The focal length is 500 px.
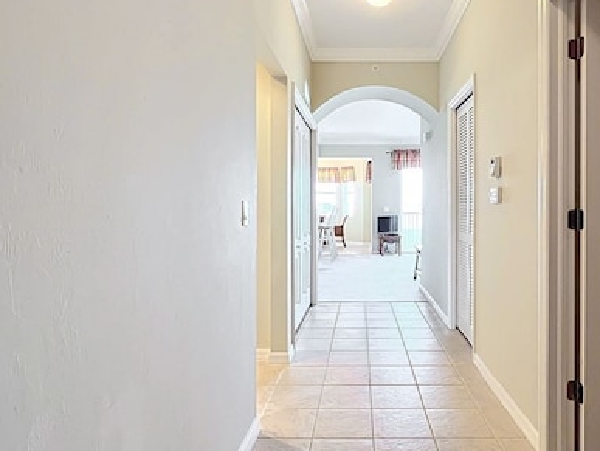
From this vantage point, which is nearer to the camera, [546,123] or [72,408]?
[72,408]

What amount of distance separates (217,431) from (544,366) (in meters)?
1.37

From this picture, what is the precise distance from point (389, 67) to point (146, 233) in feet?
13.9

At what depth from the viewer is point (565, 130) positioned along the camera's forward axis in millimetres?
1977

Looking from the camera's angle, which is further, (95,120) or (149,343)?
(149,343)

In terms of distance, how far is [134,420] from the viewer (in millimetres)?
1235

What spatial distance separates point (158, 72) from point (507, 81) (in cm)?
198

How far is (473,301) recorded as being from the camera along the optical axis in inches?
138

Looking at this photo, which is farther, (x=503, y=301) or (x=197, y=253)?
(x=503, y=301)

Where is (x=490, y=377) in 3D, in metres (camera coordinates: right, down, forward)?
(1.18, 0.93, 2.98)

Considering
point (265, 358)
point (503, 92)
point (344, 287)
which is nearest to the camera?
point (503, 92)

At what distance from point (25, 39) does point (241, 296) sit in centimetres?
154

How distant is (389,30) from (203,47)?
3143 mm

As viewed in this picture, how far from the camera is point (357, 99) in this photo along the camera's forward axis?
5.35 metres

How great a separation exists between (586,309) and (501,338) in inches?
34.1

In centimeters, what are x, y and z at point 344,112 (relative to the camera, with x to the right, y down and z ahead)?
(78, -191, 828)

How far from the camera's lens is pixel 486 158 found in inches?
122

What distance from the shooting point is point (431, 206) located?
18.4 ft

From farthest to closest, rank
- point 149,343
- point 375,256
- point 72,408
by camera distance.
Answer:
1. point 375,256
2. point 149,343
3. point 72,408

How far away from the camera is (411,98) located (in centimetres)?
507

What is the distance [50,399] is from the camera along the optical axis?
0.93 metres

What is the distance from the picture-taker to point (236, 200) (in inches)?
84.3

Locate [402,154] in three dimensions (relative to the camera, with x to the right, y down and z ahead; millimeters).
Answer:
(2544, -1764, 11980)
